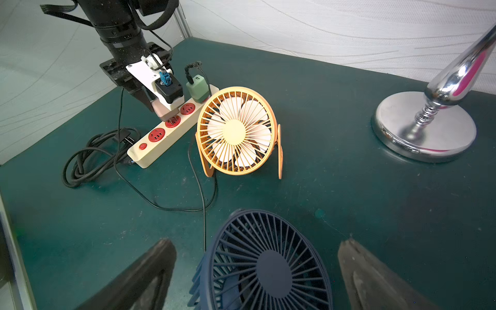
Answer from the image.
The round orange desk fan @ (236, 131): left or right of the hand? Left.
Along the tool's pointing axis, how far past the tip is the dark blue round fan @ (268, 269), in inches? 1.5 inches.
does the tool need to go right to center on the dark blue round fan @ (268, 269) Yes.
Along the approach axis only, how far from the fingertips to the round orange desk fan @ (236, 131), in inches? 8.3 inches.
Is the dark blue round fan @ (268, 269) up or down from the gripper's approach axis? Down.
